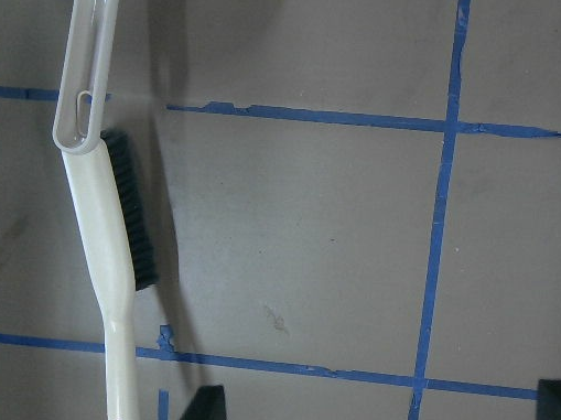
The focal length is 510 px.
Tell me how much farther the gripper must advance to line up with the handle seen at (90, 34). Measure in mm. Answer in a sentence. In the pointing direction, the distance still to close between the jaws and the handle seen at (90, 34) is 239 mm.
What is the vertical displacement of the handle seen at (90, 34) from the gripper axis in the gripper frame? Measure in mm. Answer in a sentence. In the gripper frame, the vertical correction needed to align with the handle seen at (90, 34) is 163 mm up.
Identify whether the handle seen at (90, 34) is left or right of the gripper in the image. Answer in a sentence. In this image, the handle seen at (90, 34) sits on the gripper's left.
